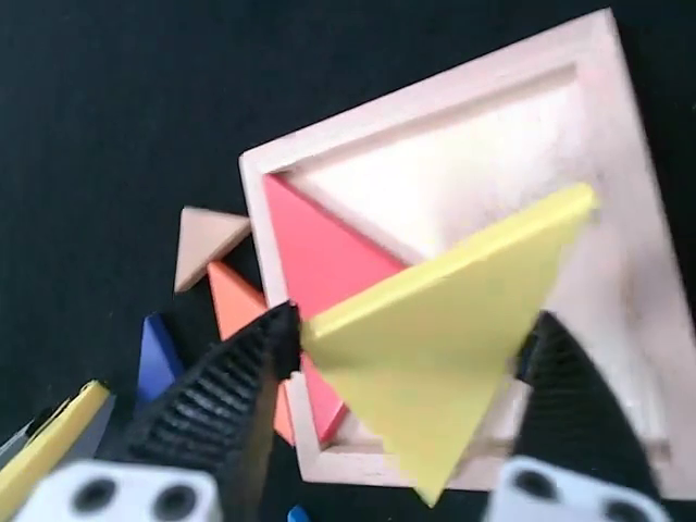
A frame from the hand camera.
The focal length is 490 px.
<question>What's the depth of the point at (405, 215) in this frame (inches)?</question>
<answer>6.4 inches</answer>
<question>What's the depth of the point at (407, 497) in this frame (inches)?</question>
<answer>6.6 inches</answer>
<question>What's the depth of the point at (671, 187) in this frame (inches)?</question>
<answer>4.9 inches</answer>
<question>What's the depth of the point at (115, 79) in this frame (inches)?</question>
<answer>9.3 inches</answer>
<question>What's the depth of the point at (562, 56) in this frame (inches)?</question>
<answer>5.2 inches</answer>
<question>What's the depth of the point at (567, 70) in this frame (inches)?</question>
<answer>5.2 inches</answer>
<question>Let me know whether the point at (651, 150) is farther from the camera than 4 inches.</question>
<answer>yes</answer>
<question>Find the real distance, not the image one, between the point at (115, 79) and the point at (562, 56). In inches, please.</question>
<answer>7.8 inches</answer>
